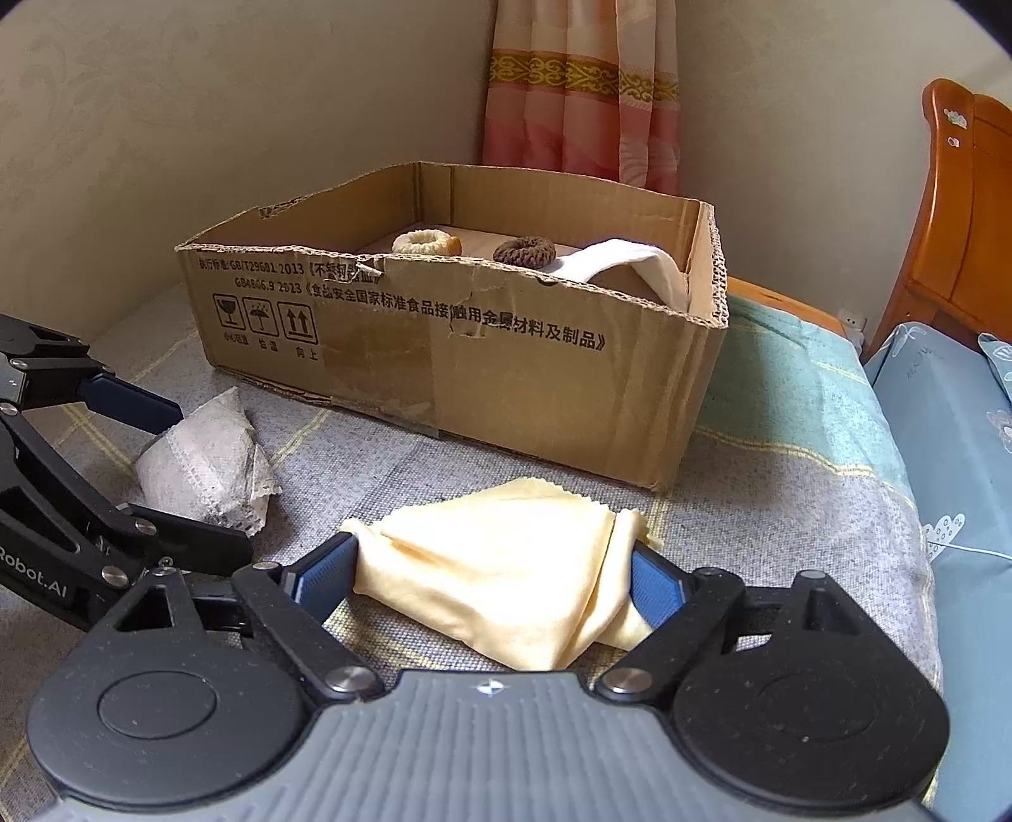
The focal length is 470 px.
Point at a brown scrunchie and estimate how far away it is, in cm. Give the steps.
Position in the image: (529, 252)
Opposite edges: (499, 245), (555, 256)
Span in the image = sqrt((555 - 499)^2 + (256 - 245)^2) = 57 px
Real span: about 3.9 cm
Depth = focal length * real span / span in the image = 470 * 3.9 / 57 = 32.2 cm
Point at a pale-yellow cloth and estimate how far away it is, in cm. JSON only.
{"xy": [518, 569], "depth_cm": 12.1}
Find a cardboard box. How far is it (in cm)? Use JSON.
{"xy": [588, 378], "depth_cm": 15.6}
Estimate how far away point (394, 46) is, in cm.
46.4
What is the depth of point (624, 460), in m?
0.172
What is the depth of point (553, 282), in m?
0.139
